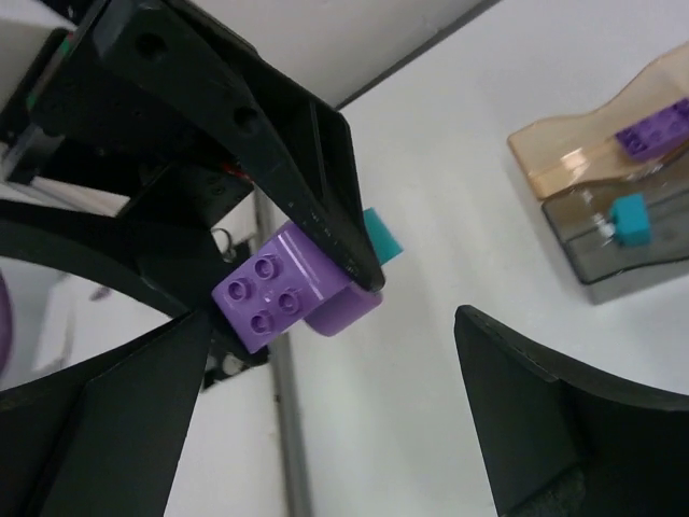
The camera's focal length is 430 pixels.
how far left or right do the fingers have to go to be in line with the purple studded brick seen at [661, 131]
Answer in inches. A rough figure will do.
That's 11in right.

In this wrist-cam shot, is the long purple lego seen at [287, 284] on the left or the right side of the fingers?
Pretty sure it's left.

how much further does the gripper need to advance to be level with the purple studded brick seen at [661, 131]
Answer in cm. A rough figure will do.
23cm.

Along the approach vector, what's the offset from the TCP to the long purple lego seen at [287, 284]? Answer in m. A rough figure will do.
0.02m forward.

